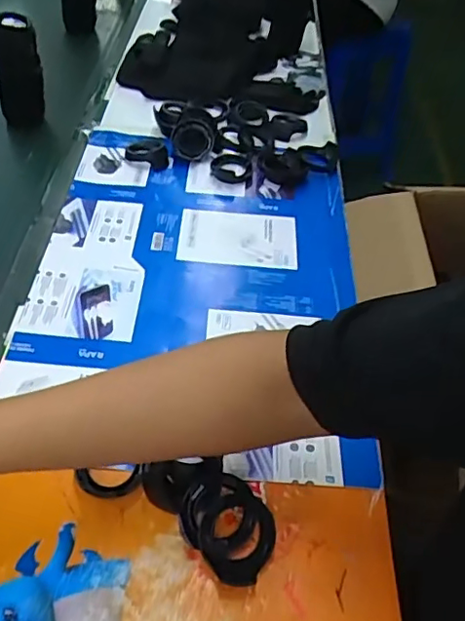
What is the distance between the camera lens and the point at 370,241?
3.130 ft

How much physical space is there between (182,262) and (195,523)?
12.78 inches

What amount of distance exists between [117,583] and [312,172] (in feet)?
1.95

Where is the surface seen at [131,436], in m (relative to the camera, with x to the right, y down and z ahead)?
(-0.071, 0.088, 0.398)

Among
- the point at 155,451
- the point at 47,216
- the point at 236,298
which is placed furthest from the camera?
the point at 47,216

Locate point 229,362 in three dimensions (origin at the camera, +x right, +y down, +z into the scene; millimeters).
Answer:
(-2, 36, 397)

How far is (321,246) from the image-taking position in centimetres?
75.5

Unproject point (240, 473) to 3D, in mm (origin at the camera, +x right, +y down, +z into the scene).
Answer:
(7, 148, 516)

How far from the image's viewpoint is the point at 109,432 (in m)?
0.39

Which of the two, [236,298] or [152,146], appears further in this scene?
[152,146]

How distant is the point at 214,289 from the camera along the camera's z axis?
672mm

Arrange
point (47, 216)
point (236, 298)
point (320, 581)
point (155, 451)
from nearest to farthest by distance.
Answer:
point (155, 451) → point (320, 581) → point (236, 298) → point (47, 216)

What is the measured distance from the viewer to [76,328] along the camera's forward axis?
0.61 meters

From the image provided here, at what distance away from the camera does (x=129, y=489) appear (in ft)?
1.60

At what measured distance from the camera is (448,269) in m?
1.01

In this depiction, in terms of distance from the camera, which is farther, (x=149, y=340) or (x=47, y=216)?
(x=47, y=216)

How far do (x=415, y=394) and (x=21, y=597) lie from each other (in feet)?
1.07

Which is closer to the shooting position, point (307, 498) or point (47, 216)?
point (307, 498)

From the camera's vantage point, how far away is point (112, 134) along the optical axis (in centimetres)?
86.4

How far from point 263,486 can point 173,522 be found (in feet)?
0.28

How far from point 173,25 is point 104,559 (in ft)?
3.45

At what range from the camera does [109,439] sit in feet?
1.30

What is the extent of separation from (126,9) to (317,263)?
1.08 meters
